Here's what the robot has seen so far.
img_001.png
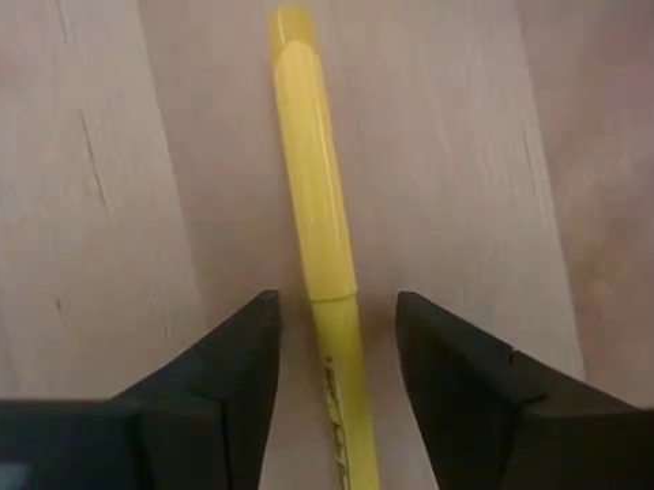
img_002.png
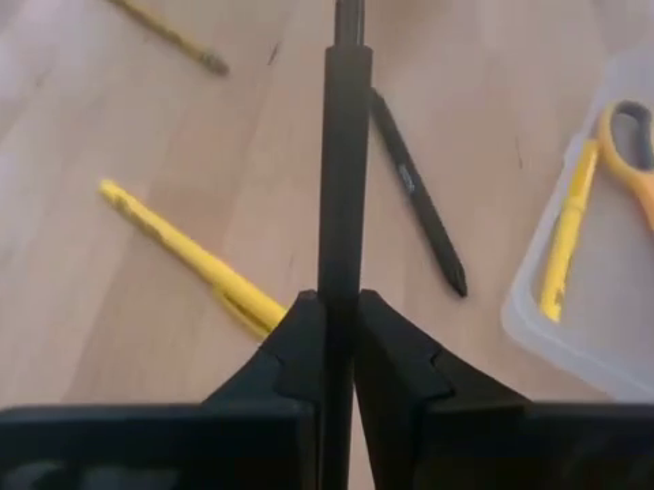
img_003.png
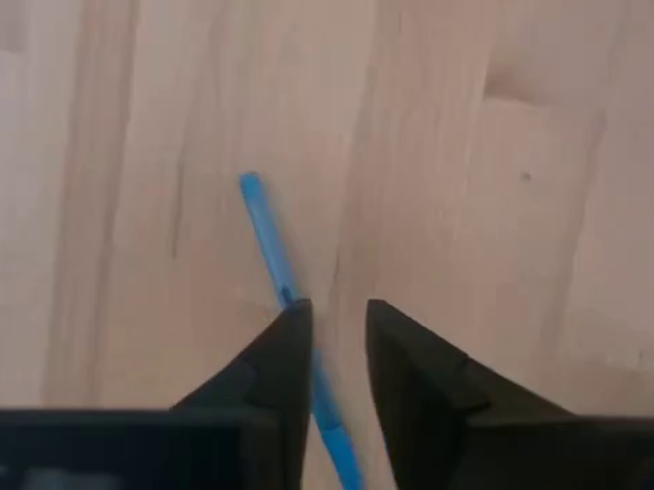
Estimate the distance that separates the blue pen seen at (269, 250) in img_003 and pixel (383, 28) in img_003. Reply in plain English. Approximately 97 millimetres.
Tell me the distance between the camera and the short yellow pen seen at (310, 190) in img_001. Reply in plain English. Depth: 93 millimetres.
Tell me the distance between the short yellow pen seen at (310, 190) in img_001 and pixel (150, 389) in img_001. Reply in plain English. About 51 millimetres apart.
